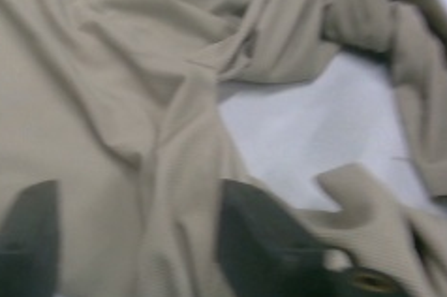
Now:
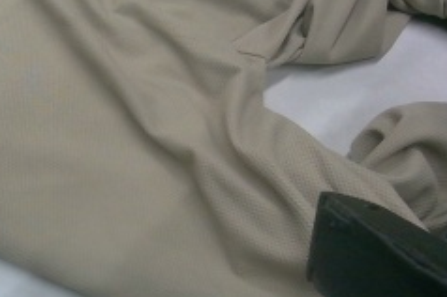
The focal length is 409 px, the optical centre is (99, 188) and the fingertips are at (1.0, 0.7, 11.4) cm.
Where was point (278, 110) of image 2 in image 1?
[222, 122]
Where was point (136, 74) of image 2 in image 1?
[97, 87]
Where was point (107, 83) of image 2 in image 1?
[70, 94]
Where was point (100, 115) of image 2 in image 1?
[62, 122]
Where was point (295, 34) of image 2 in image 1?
[242, 55]
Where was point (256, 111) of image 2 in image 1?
[201, 122]
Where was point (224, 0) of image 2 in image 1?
[179, 22]
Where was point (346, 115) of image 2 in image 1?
[284, 131]
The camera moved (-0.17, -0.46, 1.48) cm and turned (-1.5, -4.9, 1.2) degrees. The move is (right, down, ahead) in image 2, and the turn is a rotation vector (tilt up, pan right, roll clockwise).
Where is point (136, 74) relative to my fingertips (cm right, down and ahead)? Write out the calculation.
Match in image 1: (97, 87)
Lens distortion: small
With the camera's turn undone = (97, 87) rotated by (1.5, 4.9, -1.2) degrees = (130, 75)
Parallax in x = 130 − 136 = -6 px, too small to triangulate
Depth ≈ 19.1 cm
Right of the camera = (x − centre x) × depth ÷ focal length = (136 − 99) × 19.1 ÷ 409 = 1.7 cm
Down from the camera = (y − centre y) × depth ÷ focal length = (74 − 188) × 19.1 ÷ 409 = -5.3 cm
From the fingertips = (right, down, depth) − fingertips = (1.7, -5.3, 19.1) − (1.0, 0.7, 11.4) = (0.7, -6.0, 7.7) cm
Would the fingertips close on that exact spot? no
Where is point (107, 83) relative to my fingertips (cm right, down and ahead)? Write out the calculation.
Match in image 1: (70, 94)
Lens distortion: small
With the camera's turn undone = (70, 94) rotated by (1.5, 4.9, -1.2) degrees = (103, 83)
Parallax in x = 103 − 107 = -4 px, too small to triangulate
Depth ≈ 18.6 cm
Right of the camera = (x − centre x) × depth ÷ focal length = (107 − 99) × 18.6 ÷ 409 = 0.4 cm
Down from the camera = (y − centre y) × depth ÷ focal length = (83 − 188) × 18.6 ÷ 409 = -4.8 cm
From the fingertips = (right, down, depth) − fingertips = (0.4, -4.8, 18.6) − (1.0, 0.7, 11.4) = (-0.6, -5.5, 7.2) cm
Would the fingertips close on that exact spot? no
